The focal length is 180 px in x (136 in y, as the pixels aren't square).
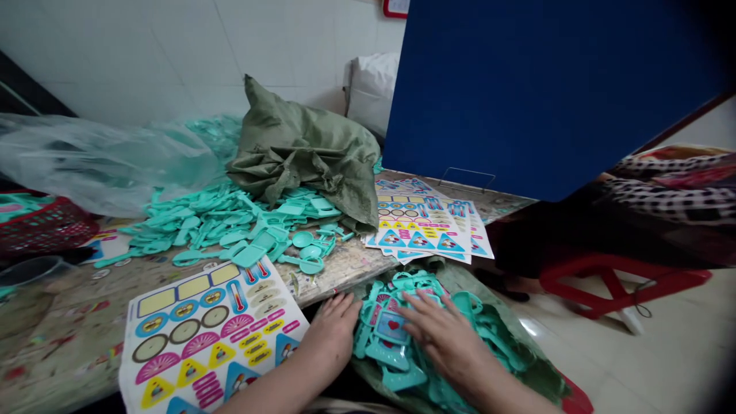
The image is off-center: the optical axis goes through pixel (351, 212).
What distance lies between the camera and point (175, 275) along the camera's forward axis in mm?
338

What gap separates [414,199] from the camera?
0.561m

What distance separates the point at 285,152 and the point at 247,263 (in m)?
0.405

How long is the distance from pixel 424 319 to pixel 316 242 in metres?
0.259

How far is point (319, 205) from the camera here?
461 millimetres

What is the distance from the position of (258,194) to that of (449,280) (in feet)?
1.795

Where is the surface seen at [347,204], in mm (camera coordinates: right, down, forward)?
(-11, -27, 479)

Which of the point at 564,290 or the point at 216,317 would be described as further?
the point at 564,290

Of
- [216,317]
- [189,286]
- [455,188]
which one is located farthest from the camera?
[455,188]

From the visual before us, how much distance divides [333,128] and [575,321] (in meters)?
1.593

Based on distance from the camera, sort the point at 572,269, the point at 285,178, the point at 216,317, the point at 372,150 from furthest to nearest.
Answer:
the point at 572,269 > the point at 372,150 > the point at 285,178 > the point at 216,317

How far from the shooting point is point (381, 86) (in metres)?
0.769

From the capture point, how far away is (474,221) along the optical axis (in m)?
0.479

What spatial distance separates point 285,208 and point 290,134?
41.8 centimetres

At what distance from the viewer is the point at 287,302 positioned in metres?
0.299

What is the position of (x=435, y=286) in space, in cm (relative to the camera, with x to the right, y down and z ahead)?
(16.8, 19.7, 35.9)

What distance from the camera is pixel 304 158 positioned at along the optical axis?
546 mm

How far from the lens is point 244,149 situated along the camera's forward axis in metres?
0.577

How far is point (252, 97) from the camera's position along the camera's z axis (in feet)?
2.181

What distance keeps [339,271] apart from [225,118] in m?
0.900

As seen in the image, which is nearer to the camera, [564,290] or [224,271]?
[224,271]

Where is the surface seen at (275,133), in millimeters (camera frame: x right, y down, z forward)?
(-264, -358, 624)

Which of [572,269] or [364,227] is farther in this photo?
[572,269]
